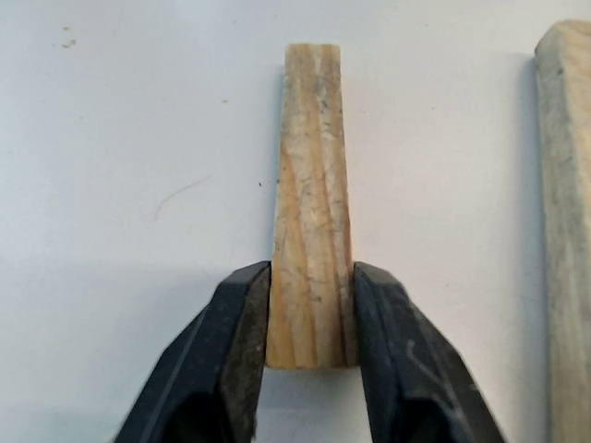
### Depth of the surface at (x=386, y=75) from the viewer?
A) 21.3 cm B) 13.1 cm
B

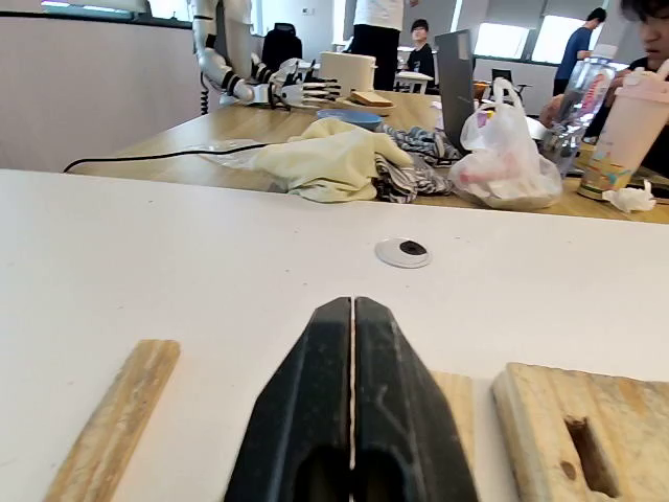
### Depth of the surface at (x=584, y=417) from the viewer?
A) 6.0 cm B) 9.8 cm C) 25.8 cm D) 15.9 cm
D

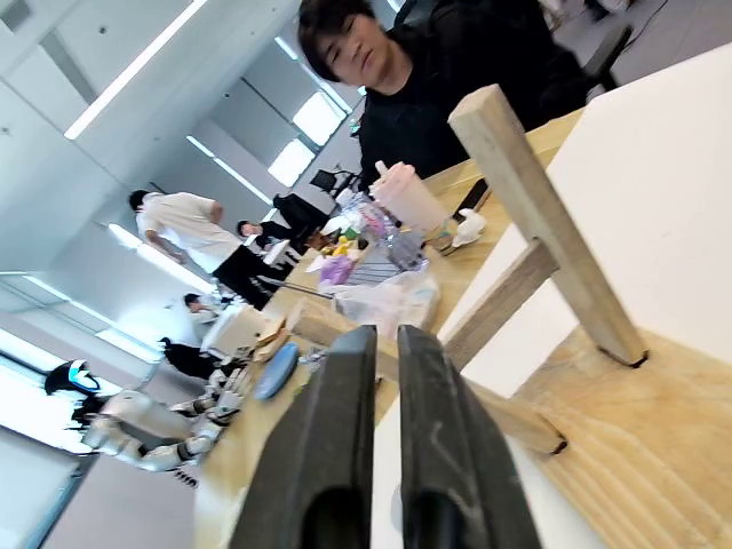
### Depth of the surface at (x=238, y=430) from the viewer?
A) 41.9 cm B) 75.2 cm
B

